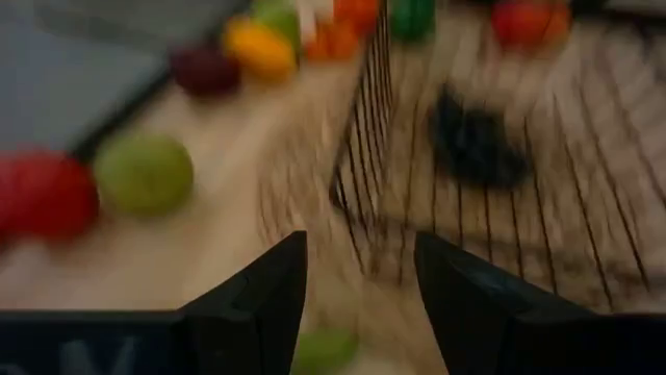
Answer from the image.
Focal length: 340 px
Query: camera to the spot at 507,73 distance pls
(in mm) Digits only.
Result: 436
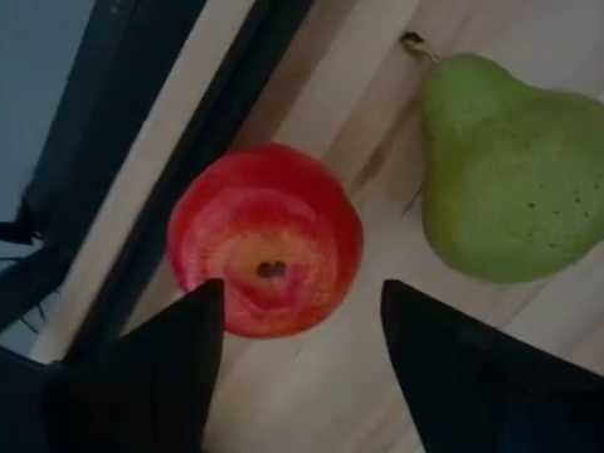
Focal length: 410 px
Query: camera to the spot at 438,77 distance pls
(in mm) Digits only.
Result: 171
